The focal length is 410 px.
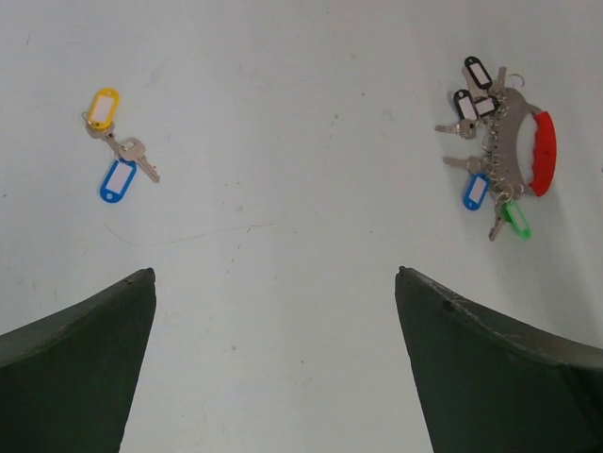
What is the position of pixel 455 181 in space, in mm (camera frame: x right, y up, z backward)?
(177, 52, -478)

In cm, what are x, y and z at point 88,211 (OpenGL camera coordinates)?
(-20.3, 1.4, -37.4)

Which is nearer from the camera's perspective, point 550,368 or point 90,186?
point 550,368

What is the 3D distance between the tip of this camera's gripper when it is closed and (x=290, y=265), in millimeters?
261

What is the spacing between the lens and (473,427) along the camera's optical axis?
92 millimetres

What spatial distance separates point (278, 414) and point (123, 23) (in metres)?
0.433

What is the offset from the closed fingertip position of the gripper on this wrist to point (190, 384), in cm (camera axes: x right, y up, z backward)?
(-9.1, -12.4, -21.2)

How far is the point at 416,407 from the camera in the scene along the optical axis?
406 millimetres

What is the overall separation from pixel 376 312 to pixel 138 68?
1.170 feet

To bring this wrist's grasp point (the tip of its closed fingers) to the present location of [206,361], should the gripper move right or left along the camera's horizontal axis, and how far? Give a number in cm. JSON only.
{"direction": "left", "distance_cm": 7.8}

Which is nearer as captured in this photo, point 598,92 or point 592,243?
point 592,243

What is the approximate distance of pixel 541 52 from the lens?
55.8cm

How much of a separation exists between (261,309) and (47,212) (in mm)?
221

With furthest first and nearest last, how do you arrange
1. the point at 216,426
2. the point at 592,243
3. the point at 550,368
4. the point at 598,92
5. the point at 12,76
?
the point at 598,92
the point at 592,243
the point at 12,76
the point at 216,426
the point at 550,368

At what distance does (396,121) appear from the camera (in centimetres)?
47.9

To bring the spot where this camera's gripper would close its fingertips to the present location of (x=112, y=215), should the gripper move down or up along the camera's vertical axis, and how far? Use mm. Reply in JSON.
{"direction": "up", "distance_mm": 30}

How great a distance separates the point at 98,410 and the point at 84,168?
13.45 inches

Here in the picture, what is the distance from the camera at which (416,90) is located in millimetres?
496

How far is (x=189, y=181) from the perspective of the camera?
40.4 cm

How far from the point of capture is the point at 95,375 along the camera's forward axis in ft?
0.317

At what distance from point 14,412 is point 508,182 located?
1.710 ft

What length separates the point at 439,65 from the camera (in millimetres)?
513

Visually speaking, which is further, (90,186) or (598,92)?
(598,92)

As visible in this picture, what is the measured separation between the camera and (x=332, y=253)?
0.422 m

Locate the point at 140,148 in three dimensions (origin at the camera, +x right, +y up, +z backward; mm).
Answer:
(-162, 78, -399)

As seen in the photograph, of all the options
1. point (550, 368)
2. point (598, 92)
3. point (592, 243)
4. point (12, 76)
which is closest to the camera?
point (550, 368)

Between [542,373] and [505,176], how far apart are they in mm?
476
